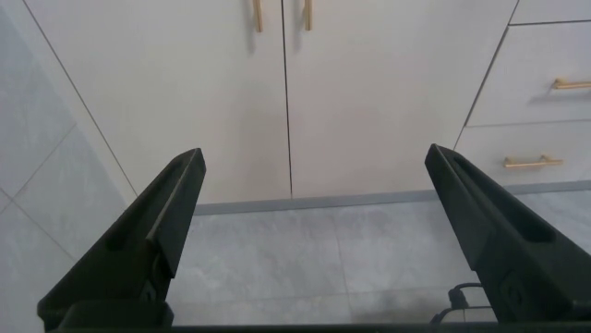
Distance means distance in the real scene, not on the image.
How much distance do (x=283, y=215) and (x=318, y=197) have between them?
0.15 meters

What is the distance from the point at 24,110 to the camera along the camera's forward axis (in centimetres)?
49.5

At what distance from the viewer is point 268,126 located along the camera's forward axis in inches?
26.47

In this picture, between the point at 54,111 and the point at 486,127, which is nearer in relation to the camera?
the point at 54,111

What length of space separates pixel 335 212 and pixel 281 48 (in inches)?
21.88

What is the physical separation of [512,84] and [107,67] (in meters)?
0.82

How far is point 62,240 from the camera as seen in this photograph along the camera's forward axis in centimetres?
55.1

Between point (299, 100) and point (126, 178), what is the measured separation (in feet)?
1.53

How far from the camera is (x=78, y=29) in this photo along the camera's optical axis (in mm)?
498

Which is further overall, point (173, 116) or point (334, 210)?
point (334, 210)

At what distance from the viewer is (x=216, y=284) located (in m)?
0.79

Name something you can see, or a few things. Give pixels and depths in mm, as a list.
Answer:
- cabinet doors [287, 92]: 616 mm

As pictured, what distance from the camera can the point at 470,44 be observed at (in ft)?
1.88

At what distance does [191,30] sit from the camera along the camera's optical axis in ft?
1.69

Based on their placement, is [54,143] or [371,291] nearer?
[54,143]

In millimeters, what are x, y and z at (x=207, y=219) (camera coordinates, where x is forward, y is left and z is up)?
(935, 269, -156)

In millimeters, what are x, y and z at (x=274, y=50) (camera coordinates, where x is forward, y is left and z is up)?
(553, 36, 217)

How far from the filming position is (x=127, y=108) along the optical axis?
23.96 inches
